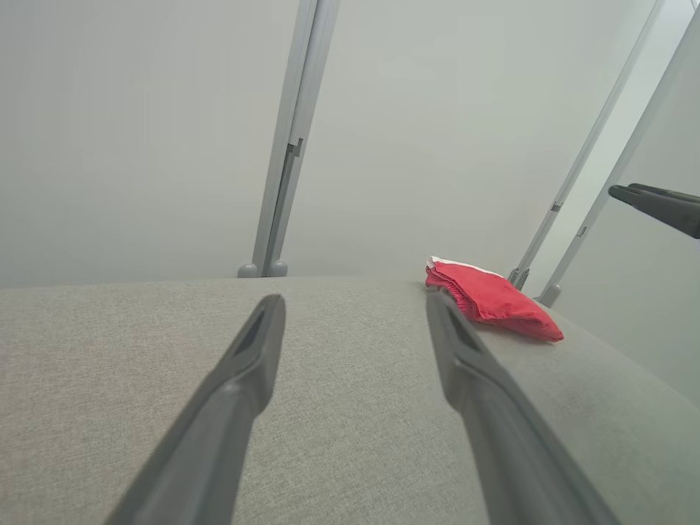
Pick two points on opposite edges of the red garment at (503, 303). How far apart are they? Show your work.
Actual size ≈ 17.7 cm
Opposite edges: (426, 279), (551, 319)
Apparent size = sqrt((551 - 426)^2 + (319 - 279)^2) = 131 px
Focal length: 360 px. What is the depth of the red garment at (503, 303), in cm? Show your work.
Distance = focal length * actual size / apparent size = 360 * 17.7 / 131 = 48.6 cm
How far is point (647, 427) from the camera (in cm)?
39.8
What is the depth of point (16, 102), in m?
0.428
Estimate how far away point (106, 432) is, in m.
0.205
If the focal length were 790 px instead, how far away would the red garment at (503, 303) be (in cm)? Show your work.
Distance = focal length * actual size / apparent size = 790 * 17.7 / 131 = 106.7 cm
